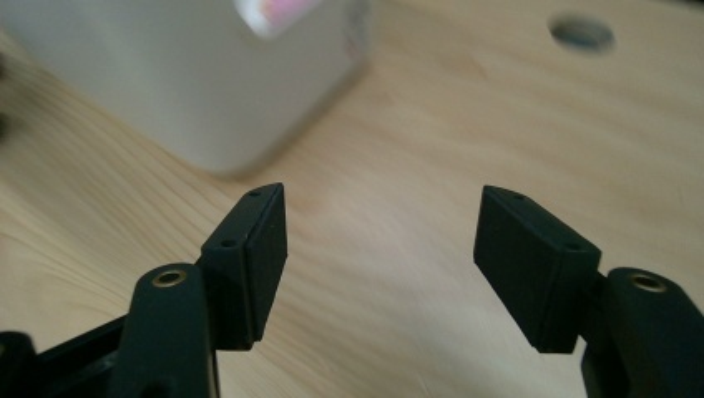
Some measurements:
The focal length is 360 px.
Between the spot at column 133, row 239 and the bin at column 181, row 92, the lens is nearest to the bin at column 181, row 92.
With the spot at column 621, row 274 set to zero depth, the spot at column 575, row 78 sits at 195 mm.
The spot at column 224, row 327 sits 75 mm from the camera.
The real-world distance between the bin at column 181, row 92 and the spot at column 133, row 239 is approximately 98 mm.
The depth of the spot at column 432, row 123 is 245 mm.
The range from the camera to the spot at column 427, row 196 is 214 mm.
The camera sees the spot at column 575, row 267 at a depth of 72 mm.
